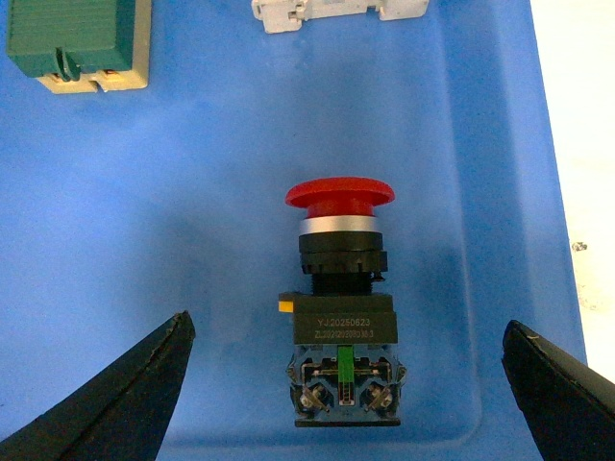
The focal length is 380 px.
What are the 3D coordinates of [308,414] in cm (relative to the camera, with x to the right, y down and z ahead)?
(0.0, 5.3, 11.4)

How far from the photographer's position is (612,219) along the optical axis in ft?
0.504

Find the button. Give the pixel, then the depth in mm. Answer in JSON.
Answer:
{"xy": [338, 318], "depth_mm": 117}

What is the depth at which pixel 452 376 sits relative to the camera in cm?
14.1

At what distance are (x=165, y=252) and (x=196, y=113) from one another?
0.061m

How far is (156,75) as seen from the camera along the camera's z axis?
0.558 ft

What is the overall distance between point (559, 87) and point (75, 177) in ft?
0.697

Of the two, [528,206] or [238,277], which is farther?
[238,277]

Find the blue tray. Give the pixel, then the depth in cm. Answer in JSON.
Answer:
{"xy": [193, 241], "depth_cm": 15.6}

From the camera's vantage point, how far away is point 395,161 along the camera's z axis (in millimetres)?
157

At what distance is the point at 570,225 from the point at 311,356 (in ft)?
0.389

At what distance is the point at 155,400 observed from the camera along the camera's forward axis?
3.19 inches

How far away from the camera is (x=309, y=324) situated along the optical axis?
0.117 m

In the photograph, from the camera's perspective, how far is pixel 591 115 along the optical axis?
0.529 feet

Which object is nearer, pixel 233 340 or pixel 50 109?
pixel 233 340

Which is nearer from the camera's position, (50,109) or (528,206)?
(528,206)

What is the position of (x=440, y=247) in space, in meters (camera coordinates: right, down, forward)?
(0.052, 0.004, 0.151)

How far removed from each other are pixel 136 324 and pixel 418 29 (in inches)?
6.82

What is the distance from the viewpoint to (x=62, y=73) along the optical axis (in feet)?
0.474
